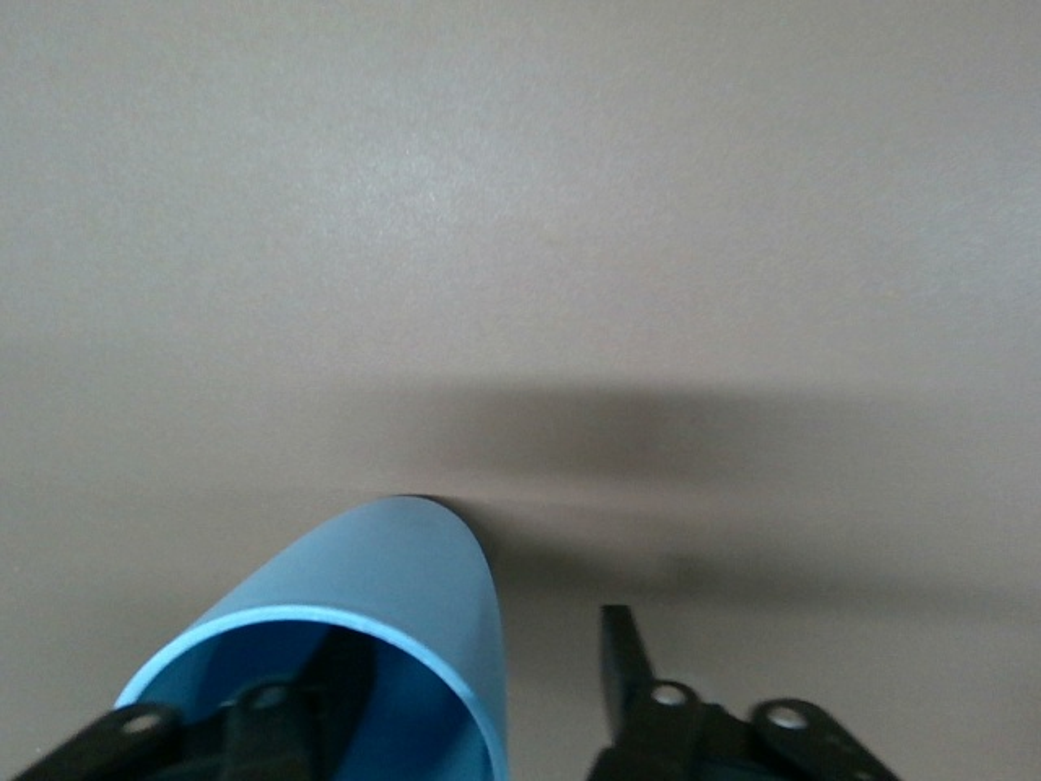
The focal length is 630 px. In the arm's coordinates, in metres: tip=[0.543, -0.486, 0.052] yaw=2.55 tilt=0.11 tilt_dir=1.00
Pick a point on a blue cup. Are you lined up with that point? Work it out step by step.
Blue cup: pixel (384, 627)
Spot straight below the gripper: (488, 612)
Offset right in the image ≈ -0.015 m
Offset up in the image ≈ 0.029 m, ignoring height (the point only appears below the landing spot because of the viewpoint)
Image right, in the arm's axes = (cos(yaw), sin(yaw)) = (cos(2.55), sin(2.55)) = (-0.830, 0.558)
Image up, in the arm's axes = (-sin(yaw), cos(yaw)) = (-0.558, -0.830)
Move = offset right · image right + offset up · image up = -0.015 · (-0.830, 0.558) + 0.029 · (-0.558, -0.830) = (-0.004, -0.032) m
New position = tip + move = (0.543, -0.486) + (-0.004, -0.032) = (0.539, -0.518) m
Distance to move = √((-0.004)² + (-0.032)²) = 0.032 m
Lined up (within 0.02 m)? 0.032 ≥ 0.02, so no
